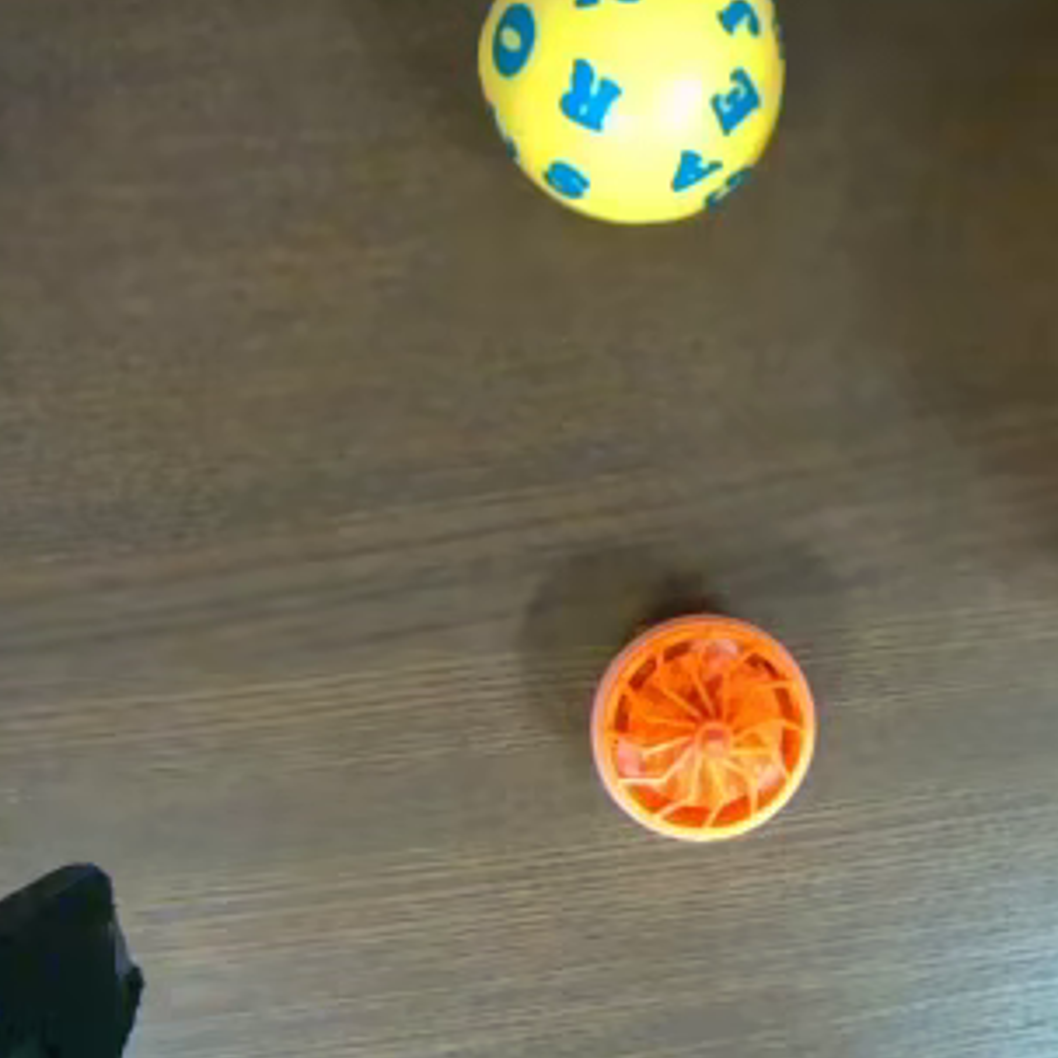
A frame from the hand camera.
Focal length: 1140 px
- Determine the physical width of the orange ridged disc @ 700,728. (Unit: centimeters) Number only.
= 5
